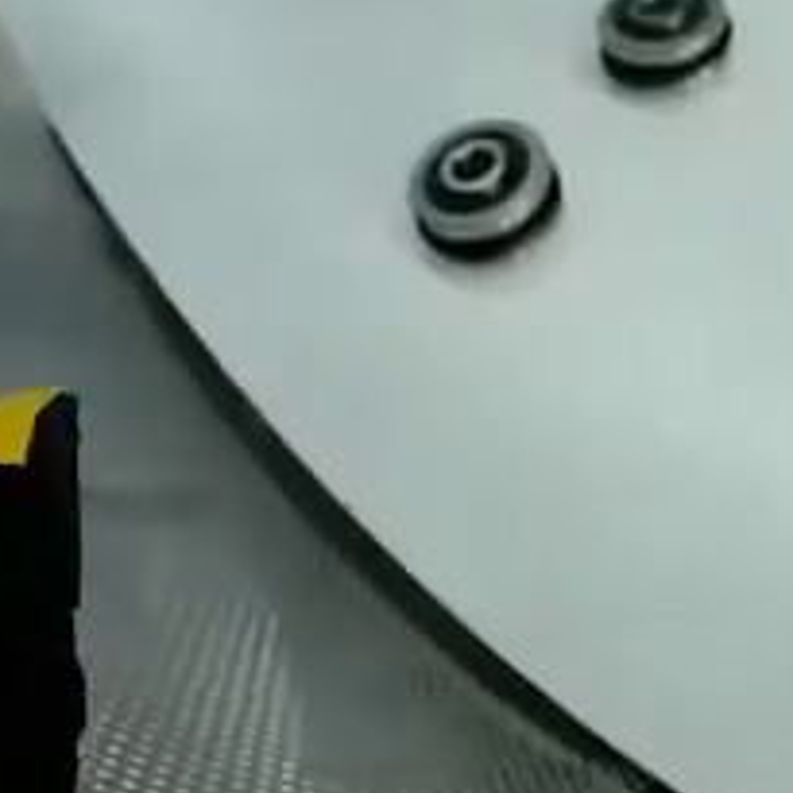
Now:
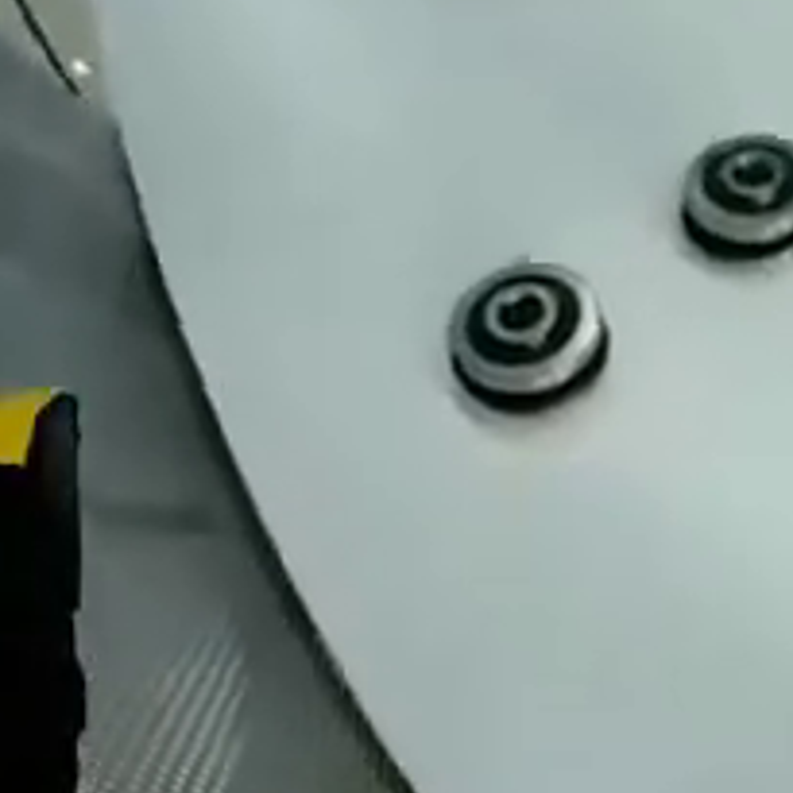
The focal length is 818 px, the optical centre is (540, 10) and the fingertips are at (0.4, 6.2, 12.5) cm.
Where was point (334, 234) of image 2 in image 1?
[277, 146]
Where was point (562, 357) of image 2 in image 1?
[518, 199]
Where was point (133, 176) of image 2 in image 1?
[71, 153]
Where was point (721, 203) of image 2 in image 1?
[633, 35]
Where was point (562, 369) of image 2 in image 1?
[520, 210]
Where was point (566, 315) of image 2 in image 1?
[515, 161]
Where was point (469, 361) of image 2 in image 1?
[431, 217]
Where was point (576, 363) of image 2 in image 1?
[531, 203]
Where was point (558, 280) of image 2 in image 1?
[503, 132]
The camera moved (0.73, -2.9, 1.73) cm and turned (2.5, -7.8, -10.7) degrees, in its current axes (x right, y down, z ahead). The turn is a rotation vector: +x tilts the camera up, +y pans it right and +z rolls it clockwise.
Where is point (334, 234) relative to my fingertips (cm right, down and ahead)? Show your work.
Match in image 1: (277, 146)
Lens distortion: small
Corrected for the turn = (277, 146) rotated by (-2.5, 7.8, 10.7) degrees = (370, 138)
Disparity in y = 138 - 234 = -96 px
Pixels from centre = 138 - 10 = 128 px
Depth = (focal length * move down - pixels from centre * move ahead) / disparity = (818 * (-2.9) - 128 * 1.73) / (-96) = (-2372.2 - 221.44) / (-96) = -2593.64 / (-96) = 27.0 cm
Right of the camera ≈ -7.1 cm
Down from the camera ≈ 7.8 cm
From the fingertips = (right, down, depth) - fingertips = (-7.1, 7.8, 27.0) - (0.4, 6.2, 12.5) = (-7.5, 1.6, 14.5) cm
Would closing now pinch that exact spot? no
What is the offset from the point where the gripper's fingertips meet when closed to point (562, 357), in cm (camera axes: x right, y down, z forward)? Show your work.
Match in image 1: (518, 199)
Lens distortion: too large to triangulate
Depth by eye ≈ 19.2 cm
Right of the camera ≈ 0.6 cm
Down from the camera ≈ 8.7 cm
From the fingertips = (right, down, depth) - fingertips = (0.6, 8.7, 19.2) - (0.4, 6.2, 12.5) = (0.2, 2.5, 6.7) cm
Would closing now pinch that exact spot? no
